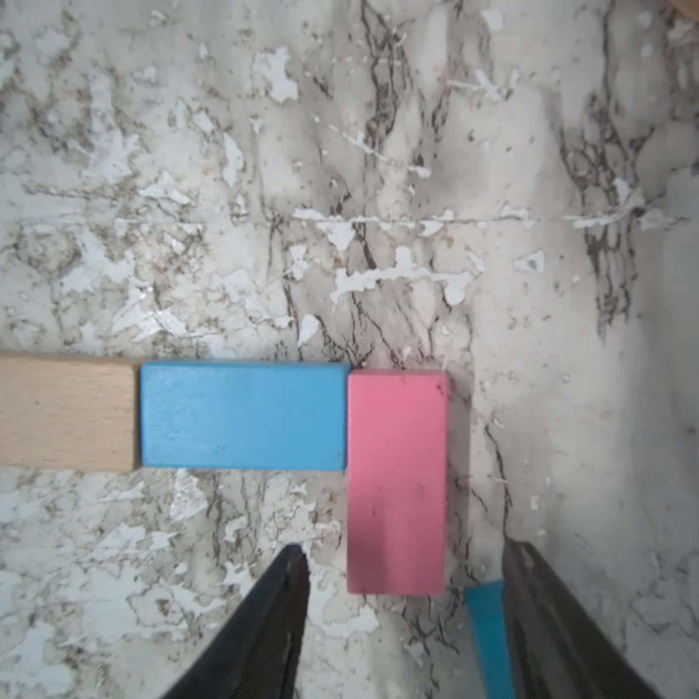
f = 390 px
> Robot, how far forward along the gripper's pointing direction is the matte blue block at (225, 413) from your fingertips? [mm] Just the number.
28
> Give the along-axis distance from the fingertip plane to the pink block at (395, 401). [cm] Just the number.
3.0
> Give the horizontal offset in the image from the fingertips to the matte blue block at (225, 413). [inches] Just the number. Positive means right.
-1.9
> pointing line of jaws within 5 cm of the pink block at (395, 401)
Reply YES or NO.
YES
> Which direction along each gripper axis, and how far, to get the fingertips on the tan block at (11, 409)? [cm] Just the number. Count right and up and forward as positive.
-10.8, 2.5, 2.6
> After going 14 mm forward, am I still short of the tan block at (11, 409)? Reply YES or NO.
YES
